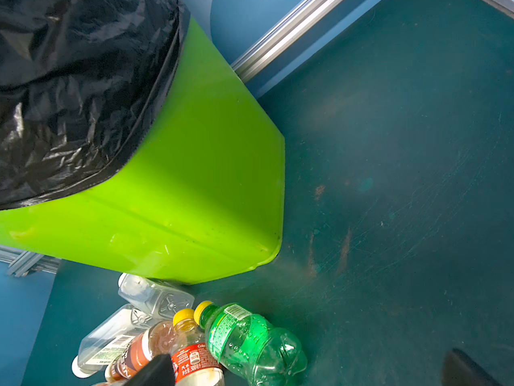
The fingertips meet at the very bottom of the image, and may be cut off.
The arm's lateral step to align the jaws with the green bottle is 0.037 m to the left.
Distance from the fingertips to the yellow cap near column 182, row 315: 0.329 m.
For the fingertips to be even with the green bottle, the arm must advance 0.120 m.
